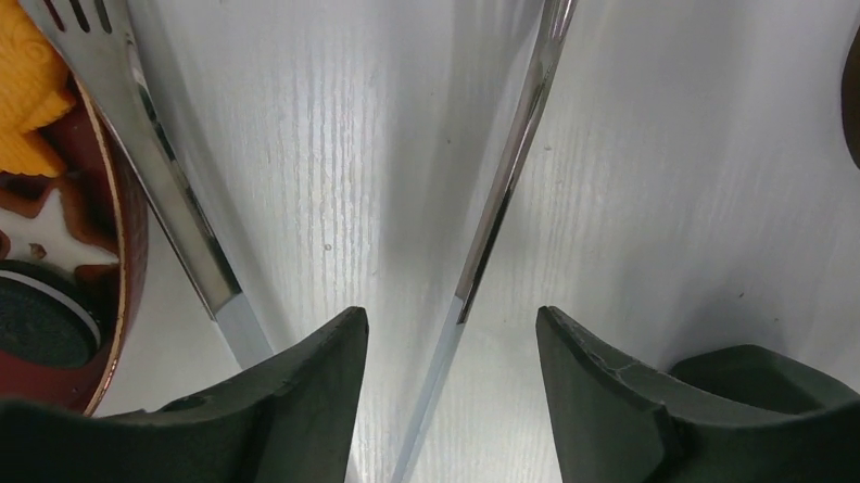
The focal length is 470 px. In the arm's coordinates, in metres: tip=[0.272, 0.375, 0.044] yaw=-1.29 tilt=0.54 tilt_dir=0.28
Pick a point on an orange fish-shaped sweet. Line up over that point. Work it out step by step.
Orange fish-shaped sweet: at (34, 97)
Spot straight below the gripper: (451, 275)
Error right in the picture ≈ -0.126 m
Error up in the picture ≈ 0.065 m
Picture right, in the arm's axes = (cos(yaw), sin(yaw)) = (cos(-1.29), sin(-1.29)) = (0.277, -0.961)
Picture up, in the arm's axes = (-sin(yaw), cos(yaw)) = (0.961, 0.277)
Move = error right * picture right + error up * picture up = -0.126 * (0.277, -0.961) + 0.065 * (0.961, 0.277) = (0.028, 0.139) m
Goal = tip + move = (0.272, 0.375) + (0.028, 0.139) = (0.300, 0.514) m
Length of the move = sqrt(0.028^2 + 0.139^2) = 0.142 m
Lined up before moving (within 0.02 m)? 0.142 >= 0.02, so no
